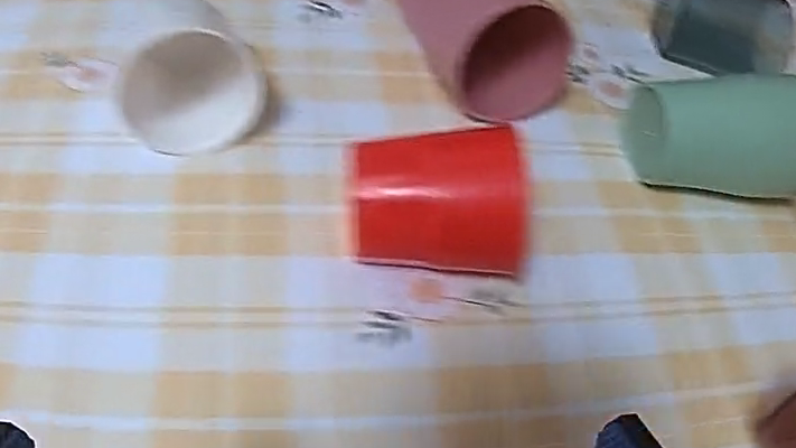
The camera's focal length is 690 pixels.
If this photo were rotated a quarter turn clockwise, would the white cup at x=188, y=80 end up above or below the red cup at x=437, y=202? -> Above.
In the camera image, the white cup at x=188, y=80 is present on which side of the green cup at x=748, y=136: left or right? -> Left.
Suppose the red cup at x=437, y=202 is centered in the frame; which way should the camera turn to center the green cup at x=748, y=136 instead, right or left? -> Right.
